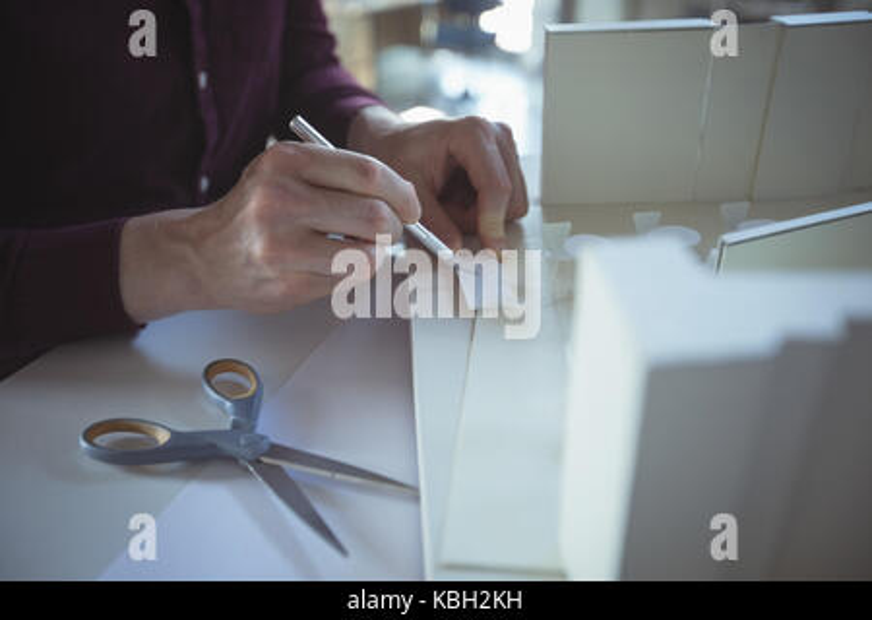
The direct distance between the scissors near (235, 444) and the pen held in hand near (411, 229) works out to 17.9 cm.
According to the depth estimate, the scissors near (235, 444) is 51.2 cm from the camera.
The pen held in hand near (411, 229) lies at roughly 61.2 cm from the camera.
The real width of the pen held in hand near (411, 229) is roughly 0.9 cm.
